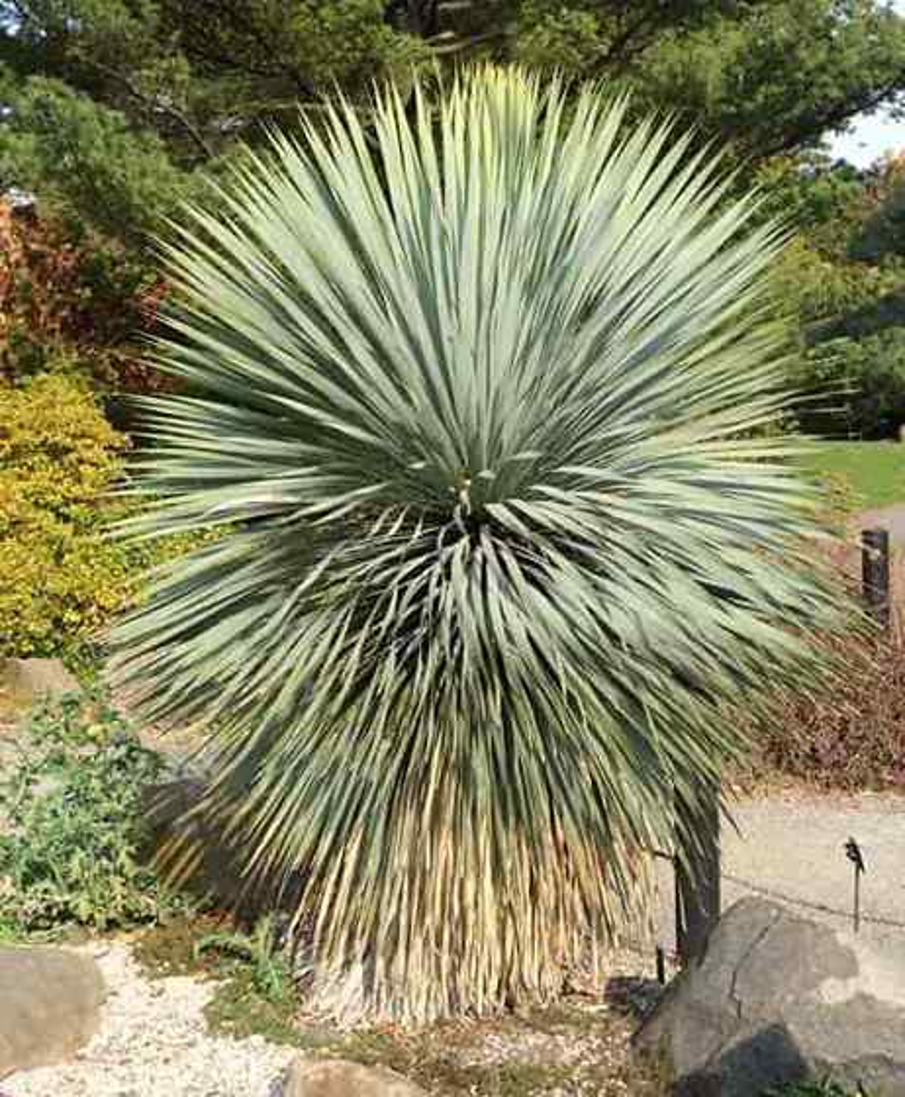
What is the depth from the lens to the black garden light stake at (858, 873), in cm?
335.4
